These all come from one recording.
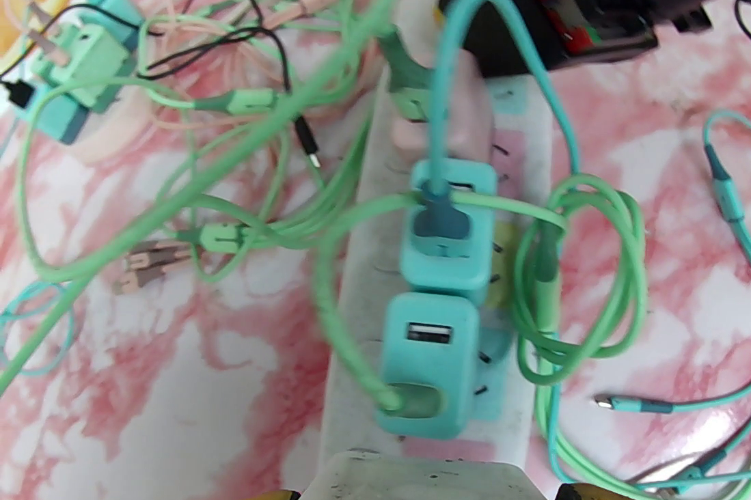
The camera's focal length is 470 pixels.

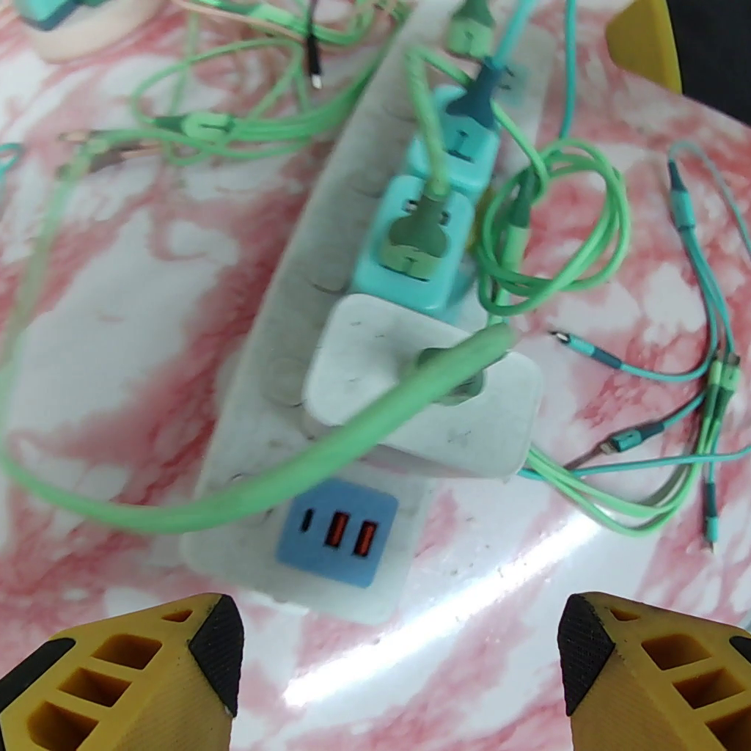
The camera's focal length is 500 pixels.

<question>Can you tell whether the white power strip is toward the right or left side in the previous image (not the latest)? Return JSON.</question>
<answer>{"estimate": "right"}</answer>
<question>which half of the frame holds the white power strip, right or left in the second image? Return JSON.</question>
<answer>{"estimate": "left"}</answer>
